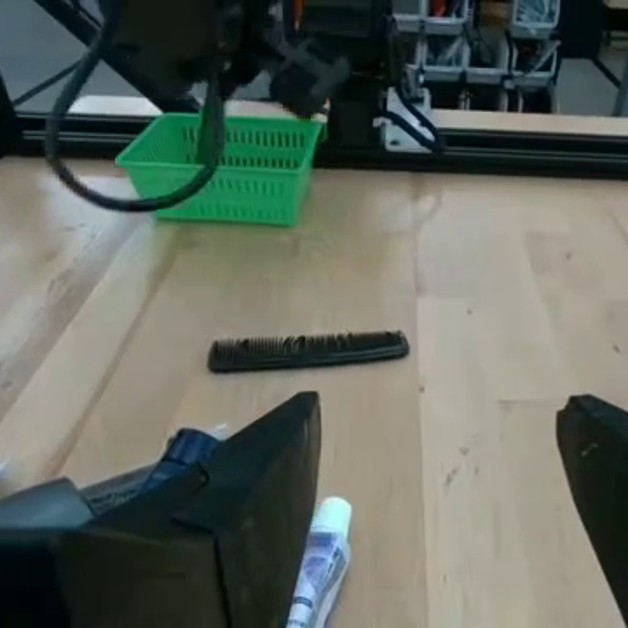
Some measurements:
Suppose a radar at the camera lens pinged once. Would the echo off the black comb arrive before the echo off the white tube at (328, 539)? no
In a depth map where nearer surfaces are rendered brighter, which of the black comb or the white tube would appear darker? the black comb
